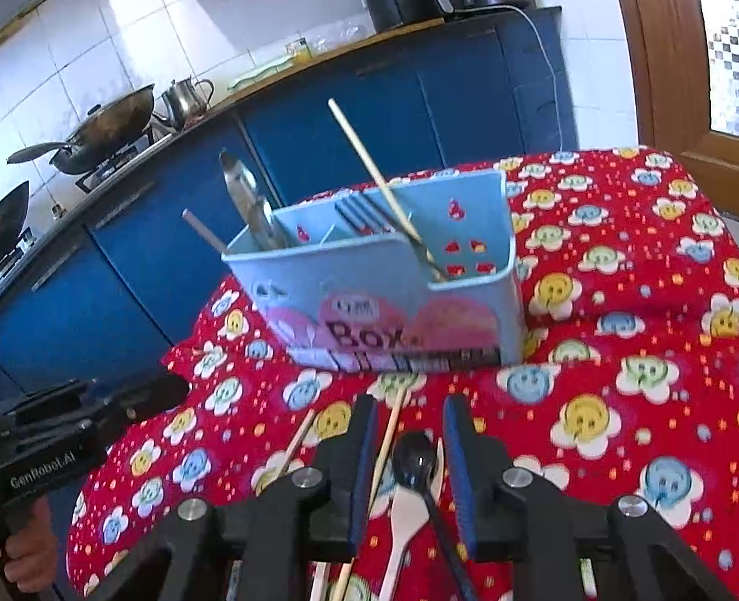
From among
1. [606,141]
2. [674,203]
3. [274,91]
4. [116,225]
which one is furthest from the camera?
[606,141]

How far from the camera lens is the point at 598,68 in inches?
41.70

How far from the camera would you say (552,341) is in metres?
0.248

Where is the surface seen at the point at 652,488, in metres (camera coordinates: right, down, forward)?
(0.134, 0.091, 0.131)

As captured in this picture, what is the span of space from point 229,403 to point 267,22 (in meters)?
1.279

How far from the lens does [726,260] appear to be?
0.202m

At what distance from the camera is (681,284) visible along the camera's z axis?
0.209 meters

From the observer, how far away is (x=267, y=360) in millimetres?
329

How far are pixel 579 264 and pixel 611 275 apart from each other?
1.14 inches

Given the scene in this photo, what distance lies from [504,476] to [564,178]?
1.293ft

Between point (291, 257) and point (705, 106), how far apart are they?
4.729 ft

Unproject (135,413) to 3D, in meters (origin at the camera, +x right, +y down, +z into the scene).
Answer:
(-0.117, 0.054, 0.159)

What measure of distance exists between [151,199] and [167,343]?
1.033ft

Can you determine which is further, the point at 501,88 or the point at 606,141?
the point at 606,141

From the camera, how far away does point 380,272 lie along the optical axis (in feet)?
0.680

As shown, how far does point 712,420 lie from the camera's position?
136 mm

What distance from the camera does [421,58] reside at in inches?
33.62

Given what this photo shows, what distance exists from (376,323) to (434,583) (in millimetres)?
152

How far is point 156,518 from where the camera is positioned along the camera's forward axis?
0.235 meters

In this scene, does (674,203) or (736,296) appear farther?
(674,203)

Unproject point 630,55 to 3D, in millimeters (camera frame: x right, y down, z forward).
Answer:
(887, -882, 907)

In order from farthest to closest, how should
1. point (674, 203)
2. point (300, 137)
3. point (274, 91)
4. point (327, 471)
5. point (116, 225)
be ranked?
point (300, 137), point (274, 91), point (116, 225), point (674, 203), point (327, 471)

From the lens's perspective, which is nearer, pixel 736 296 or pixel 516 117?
pixel 736 296
